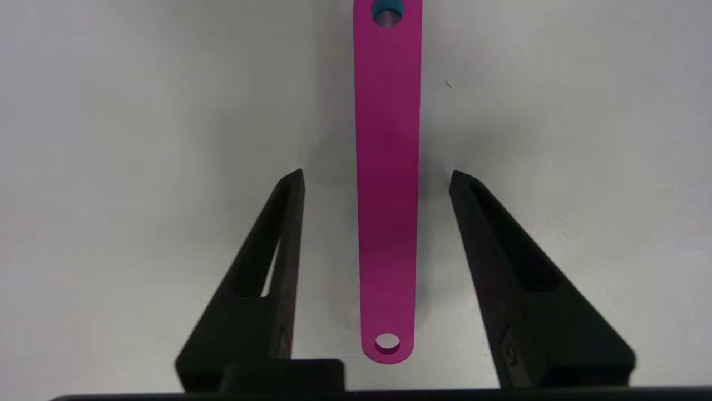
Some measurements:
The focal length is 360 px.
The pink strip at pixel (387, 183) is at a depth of 114 millimeters.
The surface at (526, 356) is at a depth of 70 millimeters.
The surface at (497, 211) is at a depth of 97 millimeters.
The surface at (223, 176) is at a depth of 138 millimeters.
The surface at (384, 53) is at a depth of 104 millimeters.
